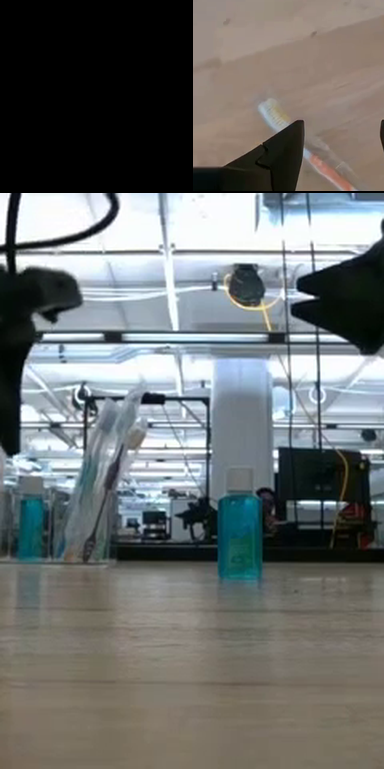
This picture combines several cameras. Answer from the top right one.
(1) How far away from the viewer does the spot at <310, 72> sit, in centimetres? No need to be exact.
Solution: About 19 centimetres.
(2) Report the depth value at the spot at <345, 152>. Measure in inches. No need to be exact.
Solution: About 7 inches.
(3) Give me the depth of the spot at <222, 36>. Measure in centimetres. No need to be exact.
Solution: About 20 centimetres.
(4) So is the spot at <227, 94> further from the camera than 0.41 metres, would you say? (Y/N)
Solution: N.
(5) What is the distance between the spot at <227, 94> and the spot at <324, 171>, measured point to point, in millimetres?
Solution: About 118 millimetres.
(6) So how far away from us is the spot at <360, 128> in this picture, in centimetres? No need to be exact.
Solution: About 19 centimetres.
